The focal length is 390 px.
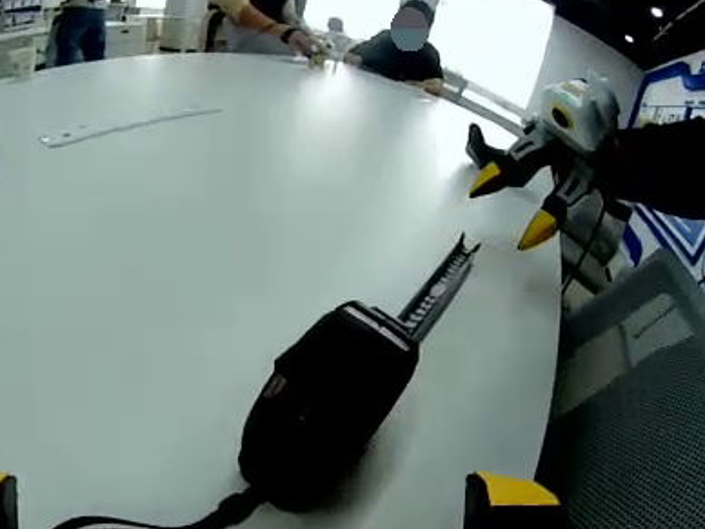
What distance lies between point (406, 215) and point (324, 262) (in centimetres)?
17.1

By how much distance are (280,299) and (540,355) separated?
25.0cm

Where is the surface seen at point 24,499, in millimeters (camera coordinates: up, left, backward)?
(-105, 140, -99)

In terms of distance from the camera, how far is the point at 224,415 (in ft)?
0.595

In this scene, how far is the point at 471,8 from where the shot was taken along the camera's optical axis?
4098 millimetres

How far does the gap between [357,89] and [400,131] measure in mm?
439

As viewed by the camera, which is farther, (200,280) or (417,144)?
(417,144)

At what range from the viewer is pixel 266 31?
1.221m

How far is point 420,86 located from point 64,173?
201.7cm

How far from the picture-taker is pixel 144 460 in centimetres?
14.4

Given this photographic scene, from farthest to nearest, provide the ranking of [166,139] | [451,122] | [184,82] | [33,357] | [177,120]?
[451,122], [184,82], [177,120], [166,139], [33,357]

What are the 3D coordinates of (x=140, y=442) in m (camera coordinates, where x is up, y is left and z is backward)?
(-0.087, 0.099, -0.150)

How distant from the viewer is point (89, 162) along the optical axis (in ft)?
1.120

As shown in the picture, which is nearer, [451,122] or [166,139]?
[166,139]

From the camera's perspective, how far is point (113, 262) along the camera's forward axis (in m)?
0.239

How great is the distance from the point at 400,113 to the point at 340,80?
1.140 feet

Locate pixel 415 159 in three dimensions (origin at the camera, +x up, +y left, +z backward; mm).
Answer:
(188, -119, -672)

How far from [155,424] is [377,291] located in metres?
0.202

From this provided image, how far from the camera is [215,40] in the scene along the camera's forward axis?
1.288 m

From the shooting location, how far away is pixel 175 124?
491mm

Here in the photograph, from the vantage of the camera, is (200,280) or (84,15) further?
(84,15)

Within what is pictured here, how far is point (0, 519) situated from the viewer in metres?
0.045

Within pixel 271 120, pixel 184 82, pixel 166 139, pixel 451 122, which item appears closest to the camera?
pixel 166 139
